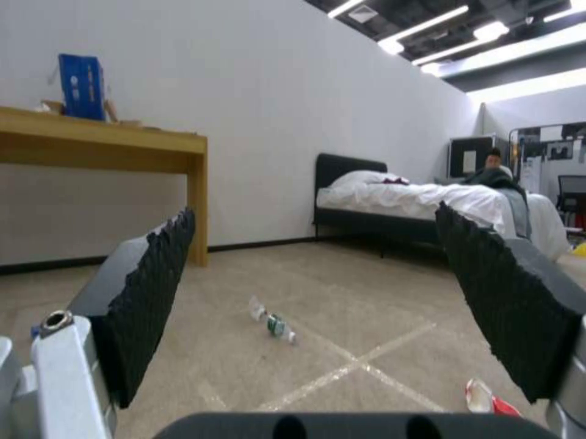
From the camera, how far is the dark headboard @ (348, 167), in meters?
About 3.91m.

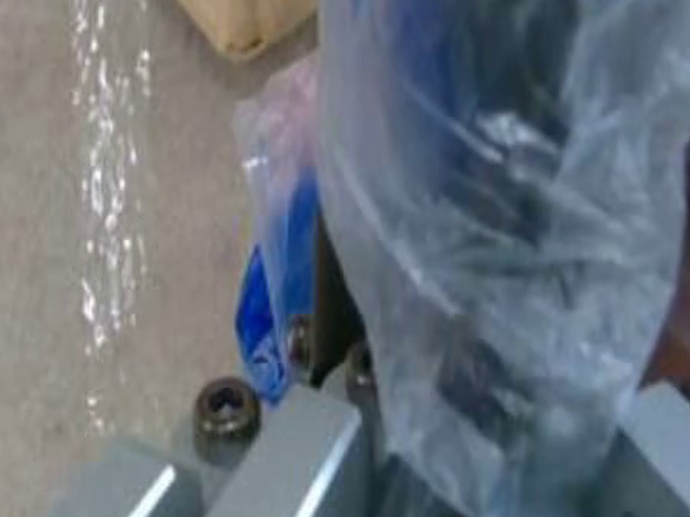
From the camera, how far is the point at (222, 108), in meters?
About 0.43m.

